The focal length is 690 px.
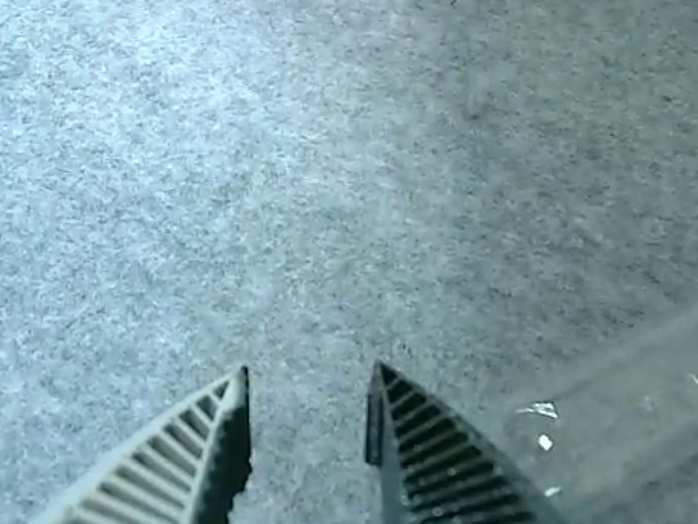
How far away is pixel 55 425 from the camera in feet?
0.726

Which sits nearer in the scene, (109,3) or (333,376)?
(333,376)

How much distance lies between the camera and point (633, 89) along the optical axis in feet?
1.151

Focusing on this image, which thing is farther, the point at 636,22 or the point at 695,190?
the point at 636,22

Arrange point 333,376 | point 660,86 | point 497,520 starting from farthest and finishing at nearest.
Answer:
point 660,86
point 333,376
point 497,520

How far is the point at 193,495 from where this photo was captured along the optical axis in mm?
95

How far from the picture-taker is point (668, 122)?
337 mm

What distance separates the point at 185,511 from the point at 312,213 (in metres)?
0.200

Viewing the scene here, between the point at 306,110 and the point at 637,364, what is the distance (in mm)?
179

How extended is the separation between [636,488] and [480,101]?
7.48 inches

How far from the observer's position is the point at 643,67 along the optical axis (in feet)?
1.188

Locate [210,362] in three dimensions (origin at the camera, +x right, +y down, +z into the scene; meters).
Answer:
(-0.049, 0.035, 0.239)

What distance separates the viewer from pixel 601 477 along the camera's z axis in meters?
0.224

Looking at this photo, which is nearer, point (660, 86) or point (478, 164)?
point (478, 164)

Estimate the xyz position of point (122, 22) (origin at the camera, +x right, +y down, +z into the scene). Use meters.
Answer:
(-0.117, -0.124, 0.357)

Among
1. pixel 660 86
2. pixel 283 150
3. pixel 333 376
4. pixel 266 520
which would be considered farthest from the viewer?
pixel 660 86

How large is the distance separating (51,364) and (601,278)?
208mm

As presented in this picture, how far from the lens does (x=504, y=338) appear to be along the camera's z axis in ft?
0.832

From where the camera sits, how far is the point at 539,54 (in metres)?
0.363

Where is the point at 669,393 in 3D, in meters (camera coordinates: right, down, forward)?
(0.112, 0.046, 0.245)

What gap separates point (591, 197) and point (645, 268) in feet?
0.131

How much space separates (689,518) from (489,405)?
0.069 metres

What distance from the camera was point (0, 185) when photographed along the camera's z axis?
283mm
